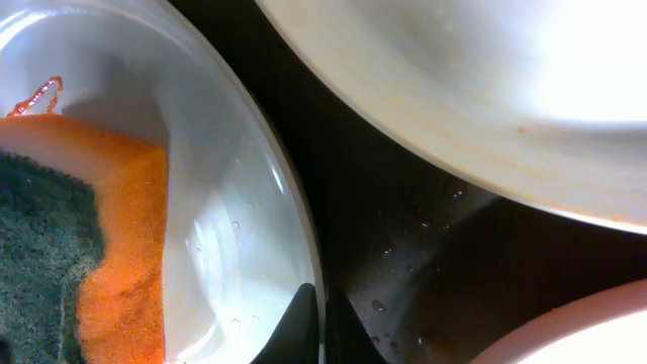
So how far away from us is the surface at (587, 287) in this picture?
approximately 0.082 m
How far is it from the surface at (590, 57) over to the surface at (458, 248)?
approximately 0.053 m
Verify: the surface at (555, 67) has smaller depth from the camera than the surface at (458, 248). (yes/no)
yes
i need the depth for the surface at (107, 248)
approximately 0.100 m
